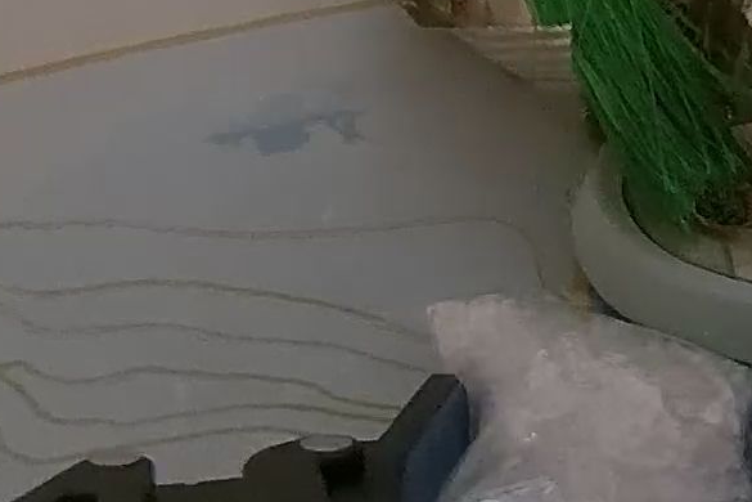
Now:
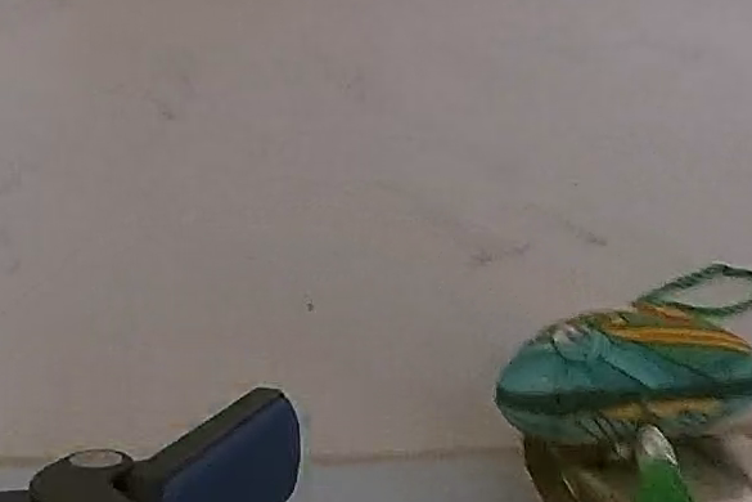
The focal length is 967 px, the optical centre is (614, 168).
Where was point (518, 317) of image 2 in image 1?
out of view
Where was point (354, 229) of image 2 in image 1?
out of view
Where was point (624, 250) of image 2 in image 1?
out of view
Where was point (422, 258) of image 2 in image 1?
out of view
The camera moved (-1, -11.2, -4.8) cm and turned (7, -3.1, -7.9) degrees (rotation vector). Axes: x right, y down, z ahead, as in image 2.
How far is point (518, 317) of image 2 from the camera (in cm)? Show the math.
Same point in image 1: out of view, so can't triangulate
Estimated depth ~ 34.5 cm
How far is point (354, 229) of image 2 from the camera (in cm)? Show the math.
Same point in image 1: out of view, so can't triangulate
Estimated depth ~ 36.3 cm
